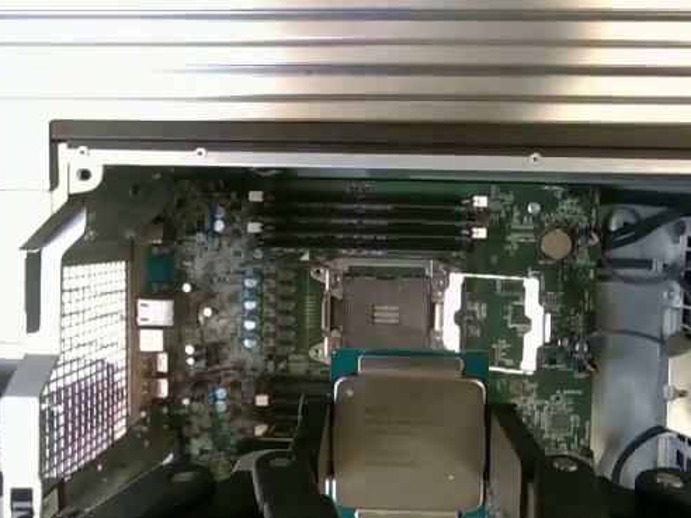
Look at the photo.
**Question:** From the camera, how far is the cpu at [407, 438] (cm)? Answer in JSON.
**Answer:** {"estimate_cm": 15.7}

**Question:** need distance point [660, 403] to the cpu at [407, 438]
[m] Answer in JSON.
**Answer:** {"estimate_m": 0.218}

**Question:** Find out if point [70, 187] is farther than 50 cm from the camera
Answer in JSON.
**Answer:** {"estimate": false}

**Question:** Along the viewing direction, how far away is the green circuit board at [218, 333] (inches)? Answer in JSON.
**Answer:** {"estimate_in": 15.2}

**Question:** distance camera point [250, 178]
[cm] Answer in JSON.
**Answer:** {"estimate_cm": 36.8}

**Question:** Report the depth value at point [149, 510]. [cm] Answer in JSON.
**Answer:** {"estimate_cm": 9.4}

